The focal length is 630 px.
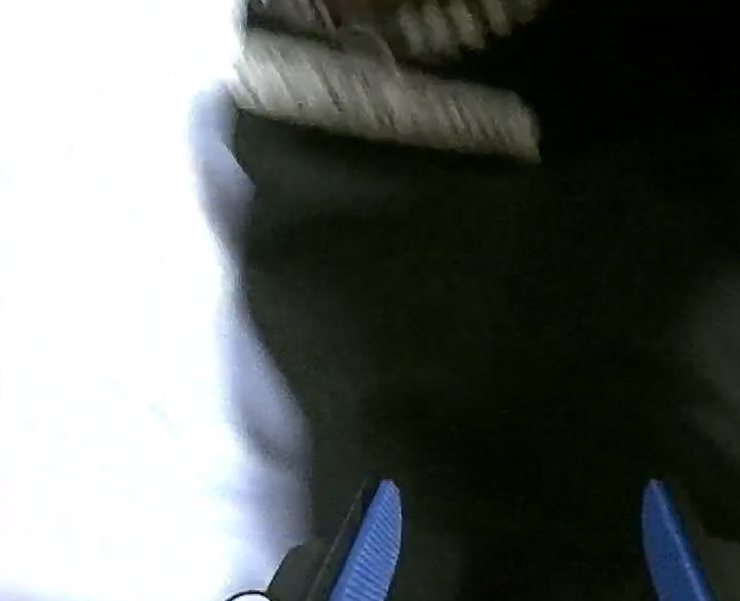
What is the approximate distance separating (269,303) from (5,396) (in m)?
0.103

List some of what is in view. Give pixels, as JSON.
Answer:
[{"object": "black garment", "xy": [577, 341]}]

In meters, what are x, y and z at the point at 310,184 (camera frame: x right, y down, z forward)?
(-0.024, -0.044, 0.239)

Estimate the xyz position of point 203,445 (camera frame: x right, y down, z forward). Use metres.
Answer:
(-0.059, 0.048, 0.210)

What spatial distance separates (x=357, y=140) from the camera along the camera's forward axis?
0.237 m

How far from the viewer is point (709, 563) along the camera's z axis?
0.077 metres

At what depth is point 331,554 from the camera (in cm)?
9.2

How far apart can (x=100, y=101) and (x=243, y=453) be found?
0.159 metres

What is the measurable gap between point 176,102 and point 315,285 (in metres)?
0.108

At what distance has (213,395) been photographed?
0.716 ft

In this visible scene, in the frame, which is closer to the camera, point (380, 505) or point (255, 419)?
point (380, 505)

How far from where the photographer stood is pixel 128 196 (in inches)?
9.29

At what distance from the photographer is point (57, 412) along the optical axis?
0.633ft

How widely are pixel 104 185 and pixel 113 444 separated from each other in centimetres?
10.0

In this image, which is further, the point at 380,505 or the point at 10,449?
the point at 10,449

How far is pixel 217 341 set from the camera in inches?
8.89

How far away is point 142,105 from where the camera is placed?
25.3 centimetres
